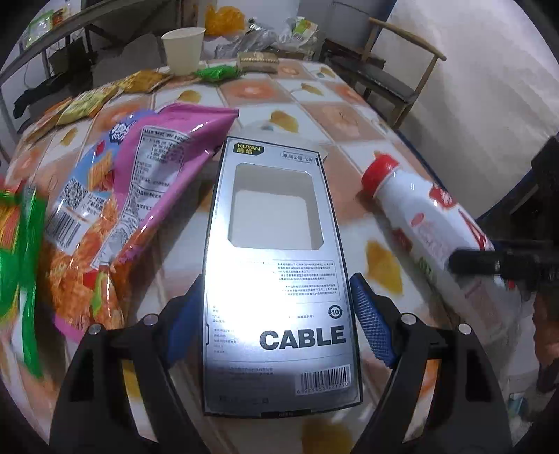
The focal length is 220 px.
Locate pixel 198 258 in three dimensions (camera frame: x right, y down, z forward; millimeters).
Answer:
(-55, 24, 136)

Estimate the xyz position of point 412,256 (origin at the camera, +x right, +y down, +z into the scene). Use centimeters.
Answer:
(11.5, 3.0, 16.1)

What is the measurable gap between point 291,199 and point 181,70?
0.33m

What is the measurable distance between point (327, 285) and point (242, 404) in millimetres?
74

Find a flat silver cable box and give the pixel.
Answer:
(280, 244)

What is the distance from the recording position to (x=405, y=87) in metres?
0.78

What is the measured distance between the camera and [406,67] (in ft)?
3.32

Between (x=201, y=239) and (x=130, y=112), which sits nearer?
(x=201, y=239)

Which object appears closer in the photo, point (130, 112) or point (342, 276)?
point (342, 276)

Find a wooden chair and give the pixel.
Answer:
[386, 81]

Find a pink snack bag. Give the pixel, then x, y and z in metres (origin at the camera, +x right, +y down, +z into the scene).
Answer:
(140, 196), at (-0.091, -0.017, 0.117)

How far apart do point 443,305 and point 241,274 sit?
18.3 cm

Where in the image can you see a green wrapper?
(21, 244)

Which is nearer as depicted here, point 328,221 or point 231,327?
point 231,327

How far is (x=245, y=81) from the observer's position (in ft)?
0.96

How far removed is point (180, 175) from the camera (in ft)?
0.42

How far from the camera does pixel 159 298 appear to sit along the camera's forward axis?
4.56 inches

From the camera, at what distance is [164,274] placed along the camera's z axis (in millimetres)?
124

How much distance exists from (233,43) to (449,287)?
64.20 inches

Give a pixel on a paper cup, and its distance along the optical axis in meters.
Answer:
[183,49], 0.233 meters

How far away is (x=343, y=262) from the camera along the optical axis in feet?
0.39

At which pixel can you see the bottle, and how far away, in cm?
[419,217], 13.9 cm

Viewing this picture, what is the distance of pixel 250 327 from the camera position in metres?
0.09
